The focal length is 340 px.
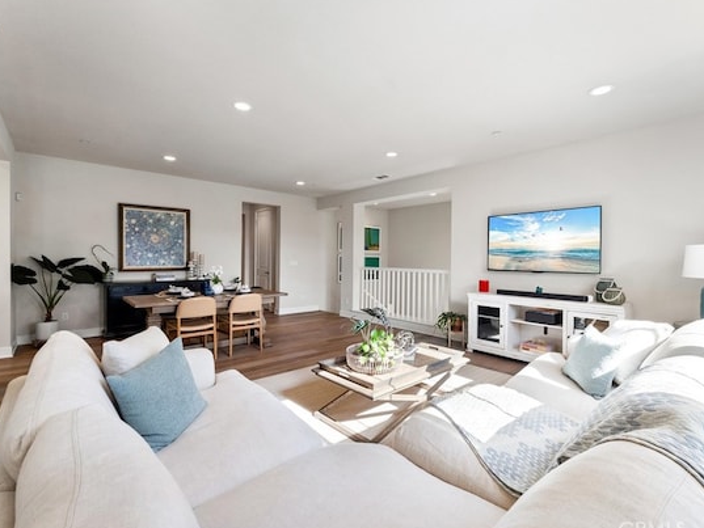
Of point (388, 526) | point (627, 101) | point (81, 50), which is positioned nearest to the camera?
point (388, 526)

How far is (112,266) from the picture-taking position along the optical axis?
5.18 m

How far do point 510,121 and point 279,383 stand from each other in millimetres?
3303

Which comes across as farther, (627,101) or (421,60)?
(627,101)

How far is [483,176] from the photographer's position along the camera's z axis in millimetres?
4508

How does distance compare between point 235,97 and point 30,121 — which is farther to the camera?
point 30,121

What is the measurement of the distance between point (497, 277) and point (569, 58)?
279 cm

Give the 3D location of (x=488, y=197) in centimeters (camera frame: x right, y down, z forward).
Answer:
(184, -90, 445)

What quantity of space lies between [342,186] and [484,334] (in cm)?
357

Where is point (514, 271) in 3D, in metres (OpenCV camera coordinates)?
(2.08, 0.10, 4.21)

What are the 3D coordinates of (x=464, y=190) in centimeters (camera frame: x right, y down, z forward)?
(161, -105, 471)

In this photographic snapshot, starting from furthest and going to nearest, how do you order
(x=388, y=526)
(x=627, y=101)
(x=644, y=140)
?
1. (x=644, y=140)
2. (x=627, y=101)
3. (x=388, y=526)

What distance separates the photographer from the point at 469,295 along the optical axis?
169 inches

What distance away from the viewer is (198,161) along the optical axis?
468 centimetres

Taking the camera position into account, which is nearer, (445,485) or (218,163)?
(445,485)

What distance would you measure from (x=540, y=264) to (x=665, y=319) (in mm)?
1227

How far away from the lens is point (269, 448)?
4.77ft

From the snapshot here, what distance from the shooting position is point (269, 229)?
291 inches

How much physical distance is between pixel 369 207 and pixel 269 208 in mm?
2244

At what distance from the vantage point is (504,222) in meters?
4.24

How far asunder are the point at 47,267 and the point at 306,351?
356 centimetres

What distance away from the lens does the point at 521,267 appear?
412 centimetres

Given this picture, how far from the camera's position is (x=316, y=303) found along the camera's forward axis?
7454mm
